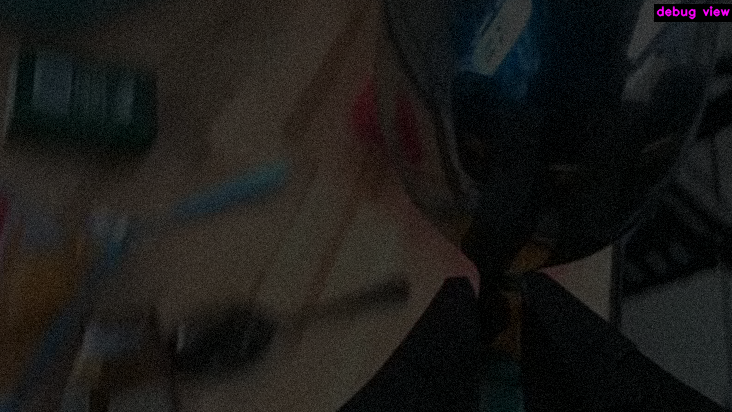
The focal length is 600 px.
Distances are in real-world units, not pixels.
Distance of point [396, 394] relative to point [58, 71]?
0.391 m.
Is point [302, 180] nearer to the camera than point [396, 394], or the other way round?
Point [396, 394].
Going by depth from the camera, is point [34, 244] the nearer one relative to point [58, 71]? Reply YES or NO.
YES.
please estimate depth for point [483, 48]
0.077 m.
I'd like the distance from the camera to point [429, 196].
0.091 m.
